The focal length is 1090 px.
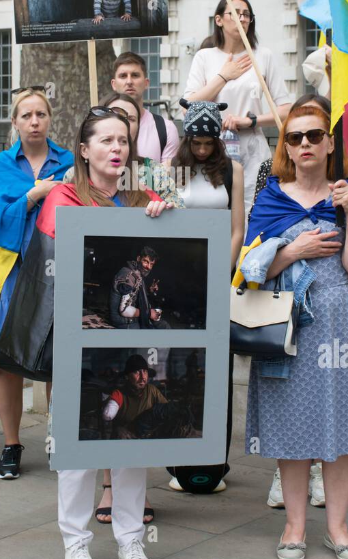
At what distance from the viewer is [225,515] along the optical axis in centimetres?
535

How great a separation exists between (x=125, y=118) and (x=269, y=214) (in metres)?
0.77

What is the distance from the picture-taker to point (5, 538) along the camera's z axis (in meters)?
5.02

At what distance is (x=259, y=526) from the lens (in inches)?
204

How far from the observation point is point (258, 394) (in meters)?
4.80

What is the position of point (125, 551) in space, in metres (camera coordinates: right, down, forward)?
(-0.20, 1.11, 4.54)

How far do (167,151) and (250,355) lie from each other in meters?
1.65

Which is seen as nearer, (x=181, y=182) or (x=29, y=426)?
(x=181, y=182)

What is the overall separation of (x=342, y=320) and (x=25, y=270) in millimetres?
1373

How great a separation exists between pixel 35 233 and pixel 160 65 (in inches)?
1101

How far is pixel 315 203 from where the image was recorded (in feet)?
15.7

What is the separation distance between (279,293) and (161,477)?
1.83 meters

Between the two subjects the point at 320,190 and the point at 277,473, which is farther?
the point at 277,473

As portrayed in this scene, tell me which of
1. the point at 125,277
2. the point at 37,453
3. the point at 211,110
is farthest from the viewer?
the point at 37,453

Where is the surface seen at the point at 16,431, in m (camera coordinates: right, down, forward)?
(-0.88, 0.84, 6.06)

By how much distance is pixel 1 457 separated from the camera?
621 centimetres

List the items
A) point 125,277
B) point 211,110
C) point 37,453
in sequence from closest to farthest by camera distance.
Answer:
point 125,277 < point 211,110 < point 37,453

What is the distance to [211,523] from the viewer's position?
206 inches

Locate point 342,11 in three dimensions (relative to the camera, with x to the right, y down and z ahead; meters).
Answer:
(0.74, -1.16, 4.68)

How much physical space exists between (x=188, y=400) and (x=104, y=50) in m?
8.39

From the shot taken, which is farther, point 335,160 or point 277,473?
point 277,473

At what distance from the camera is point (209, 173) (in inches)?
212

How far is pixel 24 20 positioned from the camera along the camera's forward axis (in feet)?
20.1
